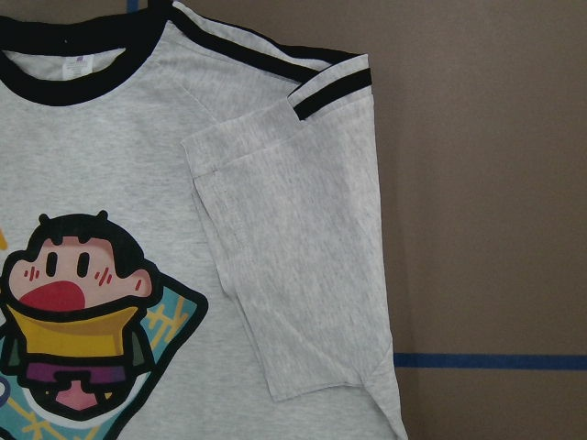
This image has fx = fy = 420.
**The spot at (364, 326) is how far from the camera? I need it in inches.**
11.4 inches.

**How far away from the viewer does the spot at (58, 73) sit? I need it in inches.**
13.9 inches.

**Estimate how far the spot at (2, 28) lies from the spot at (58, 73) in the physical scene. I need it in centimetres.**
6.4 centimetres.

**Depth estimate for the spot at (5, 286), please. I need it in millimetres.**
343 millimetres.

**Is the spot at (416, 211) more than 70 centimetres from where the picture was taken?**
No.

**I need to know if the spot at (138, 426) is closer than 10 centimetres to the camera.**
No.

